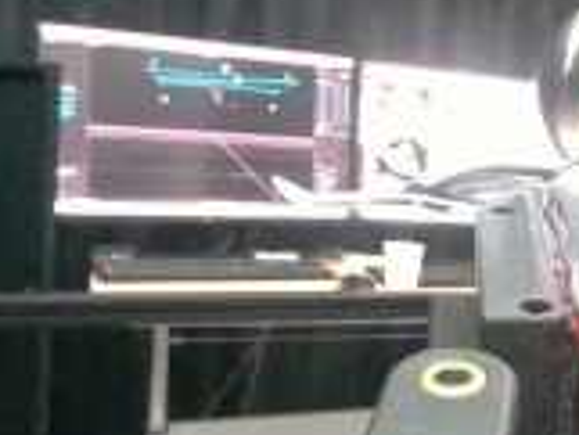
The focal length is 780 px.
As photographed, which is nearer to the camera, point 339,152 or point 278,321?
point 278,321

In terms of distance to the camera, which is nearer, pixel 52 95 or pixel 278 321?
pixel 278 321

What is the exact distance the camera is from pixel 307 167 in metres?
1.705

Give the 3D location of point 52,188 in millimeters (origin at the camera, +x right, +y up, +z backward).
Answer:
(-426, 53, -1595)

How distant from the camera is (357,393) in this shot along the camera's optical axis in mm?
2139

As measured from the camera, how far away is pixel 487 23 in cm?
220.6

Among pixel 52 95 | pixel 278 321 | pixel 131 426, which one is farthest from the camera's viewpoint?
pixel 131 426

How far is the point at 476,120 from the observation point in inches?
69.55

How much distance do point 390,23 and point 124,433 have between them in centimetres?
128.6

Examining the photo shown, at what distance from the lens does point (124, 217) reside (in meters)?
1.638

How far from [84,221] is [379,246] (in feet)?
2.012

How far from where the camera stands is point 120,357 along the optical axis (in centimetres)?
210.0

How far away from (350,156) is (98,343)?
0.827m

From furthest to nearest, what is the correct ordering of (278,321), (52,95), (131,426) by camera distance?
1. (131,426)
2. (52,95)
3. (278,321)

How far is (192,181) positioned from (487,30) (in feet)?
3.425

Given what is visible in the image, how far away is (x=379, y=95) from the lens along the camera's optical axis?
1.724 meters

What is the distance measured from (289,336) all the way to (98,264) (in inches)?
26.37

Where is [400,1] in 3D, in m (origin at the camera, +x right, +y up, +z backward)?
(0.311, 0.597, -2.156)

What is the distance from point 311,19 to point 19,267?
0.964 m

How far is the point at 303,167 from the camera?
1.702 metres

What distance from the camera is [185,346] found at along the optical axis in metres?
2.046

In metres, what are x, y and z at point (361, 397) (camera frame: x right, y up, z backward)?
(0.200, -0.492, -2.140)
